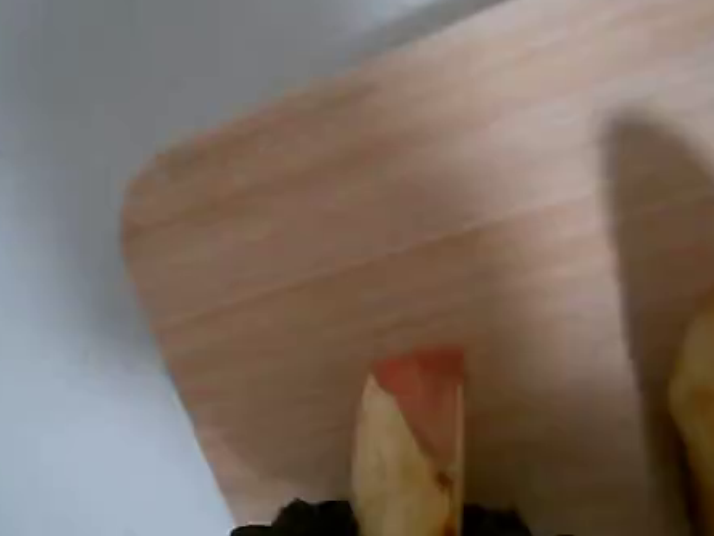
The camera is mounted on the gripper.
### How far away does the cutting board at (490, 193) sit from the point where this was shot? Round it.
roughly 10 cm

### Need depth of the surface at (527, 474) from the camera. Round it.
roughly 11 cm

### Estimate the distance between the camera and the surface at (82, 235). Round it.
roughly 12 cm

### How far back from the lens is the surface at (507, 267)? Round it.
roughly 11 cm

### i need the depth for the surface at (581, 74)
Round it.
roughly 10 cm

